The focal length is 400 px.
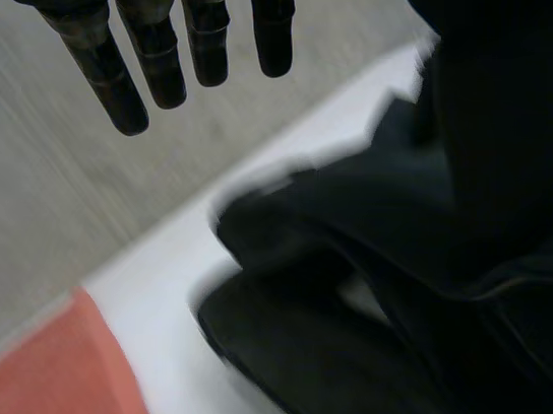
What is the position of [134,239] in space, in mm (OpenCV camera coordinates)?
(-209, 49, 589)

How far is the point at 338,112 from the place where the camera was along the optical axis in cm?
62.7

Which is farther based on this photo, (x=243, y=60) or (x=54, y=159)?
(x=243, y=60)

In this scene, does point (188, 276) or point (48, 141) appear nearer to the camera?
point (188, 276)

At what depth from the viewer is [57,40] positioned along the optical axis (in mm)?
522

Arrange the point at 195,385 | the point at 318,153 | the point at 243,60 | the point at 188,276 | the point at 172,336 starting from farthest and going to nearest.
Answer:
the point at 243,60
the point at 318,153
the point at 188,276
the point at 172,336
the point at 195,385

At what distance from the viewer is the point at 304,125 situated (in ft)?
2.201

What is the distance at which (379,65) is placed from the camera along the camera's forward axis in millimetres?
778

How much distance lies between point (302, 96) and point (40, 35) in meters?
0.417

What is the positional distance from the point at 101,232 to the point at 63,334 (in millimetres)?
198

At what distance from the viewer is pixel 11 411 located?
30.6 cm

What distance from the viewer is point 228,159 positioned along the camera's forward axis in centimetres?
66.3

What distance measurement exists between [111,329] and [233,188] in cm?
25.9

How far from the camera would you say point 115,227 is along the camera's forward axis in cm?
57.4

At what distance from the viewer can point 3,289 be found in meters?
0.505

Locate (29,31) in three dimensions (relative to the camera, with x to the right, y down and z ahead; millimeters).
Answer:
(-312, -222, 506)

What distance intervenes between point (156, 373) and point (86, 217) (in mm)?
353

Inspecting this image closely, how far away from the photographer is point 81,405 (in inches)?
10.48

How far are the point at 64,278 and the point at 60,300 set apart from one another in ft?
0.097

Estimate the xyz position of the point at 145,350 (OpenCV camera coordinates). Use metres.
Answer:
(-0.097, 0.107, 0.298)

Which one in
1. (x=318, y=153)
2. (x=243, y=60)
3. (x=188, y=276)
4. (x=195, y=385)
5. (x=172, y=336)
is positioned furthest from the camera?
(x=243, y=60)

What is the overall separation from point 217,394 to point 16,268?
41.7cm

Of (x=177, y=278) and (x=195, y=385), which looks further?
(x=177, y=278)
